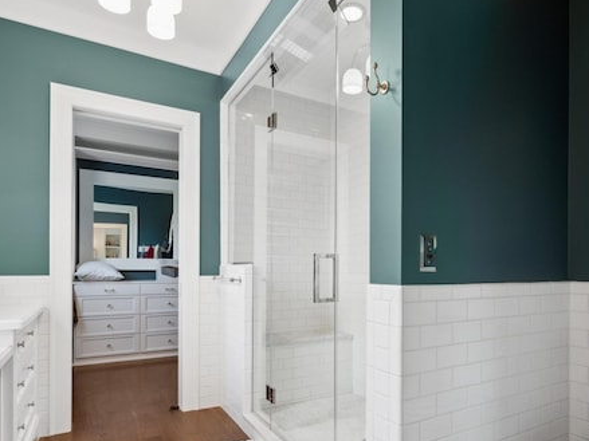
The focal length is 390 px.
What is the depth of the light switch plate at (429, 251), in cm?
139.8
